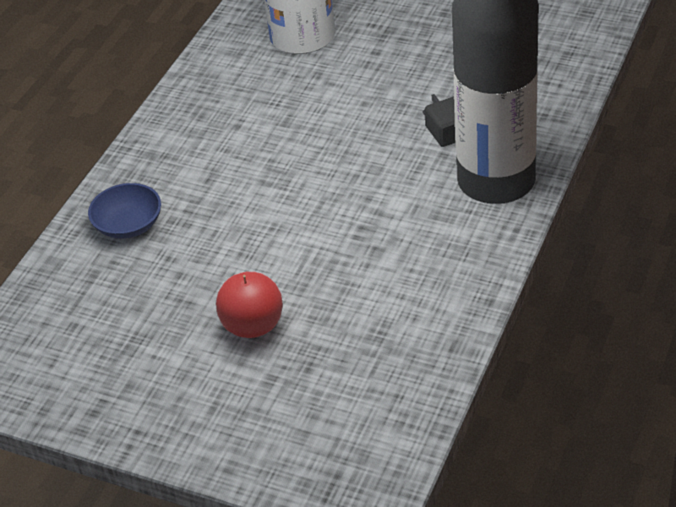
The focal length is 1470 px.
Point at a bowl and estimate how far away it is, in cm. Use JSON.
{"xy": [125, 210], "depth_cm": 165.1}
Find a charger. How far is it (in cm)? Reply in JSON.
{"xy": [441, 120], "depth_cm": 167.2}
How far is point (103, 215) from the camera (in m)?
1.642
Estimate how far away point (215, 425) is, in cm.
142.7
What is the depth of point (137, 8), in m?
3.056
